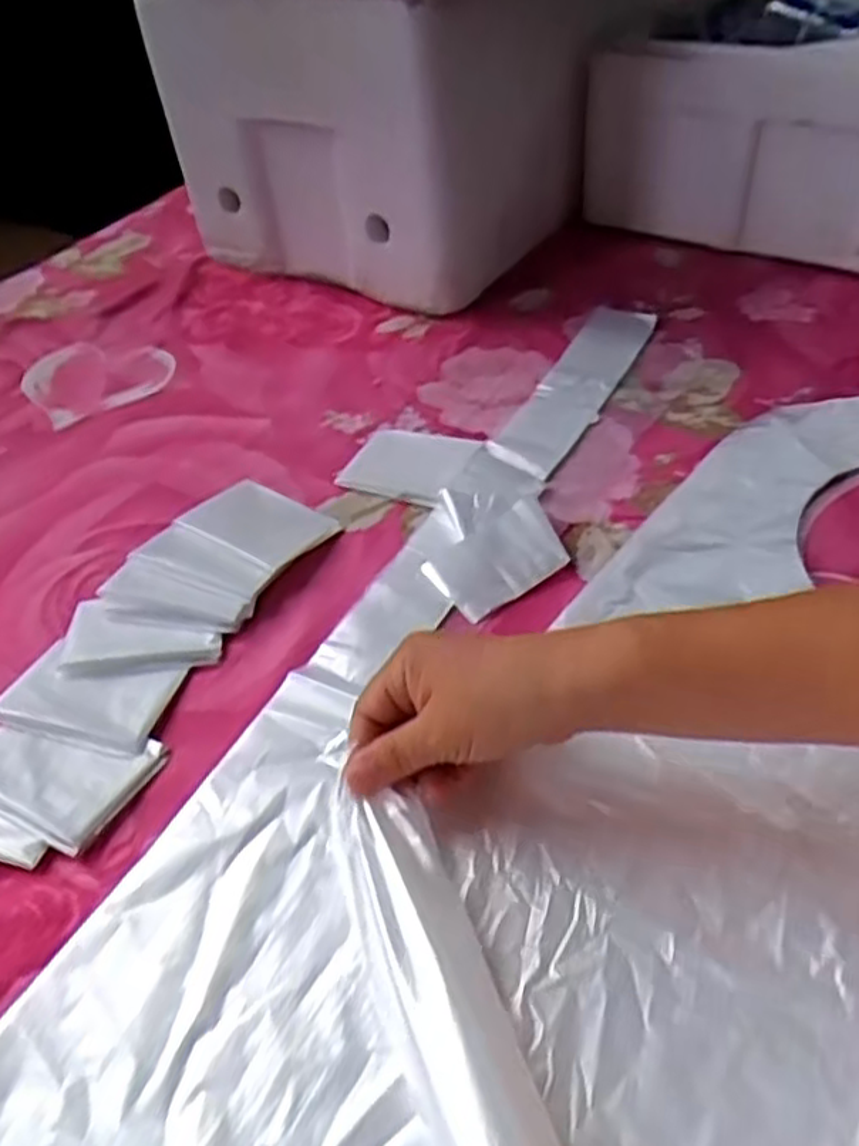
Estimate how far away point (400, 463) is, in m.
0.569
